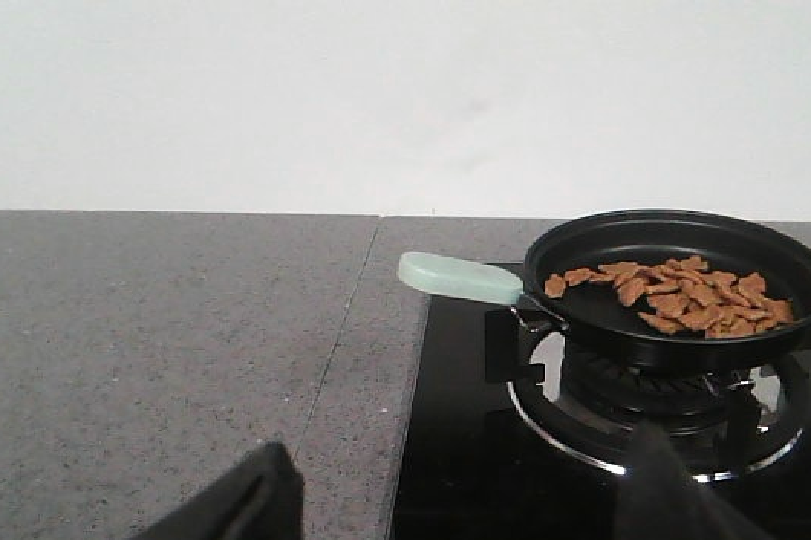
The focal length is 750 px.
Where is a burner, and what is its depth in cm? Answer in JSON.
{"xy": [735, 421], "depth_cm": 37.5}
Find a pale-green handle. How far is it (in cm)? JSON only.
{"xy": [432, 274], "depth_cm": 34.9}
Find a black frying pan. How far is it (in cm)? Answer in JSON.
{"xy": [646, 236], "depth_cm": 48.4}
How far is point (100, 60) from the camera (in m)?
0.64
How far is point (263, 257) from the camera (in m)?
0.63
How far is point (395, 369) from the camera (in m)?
0.49
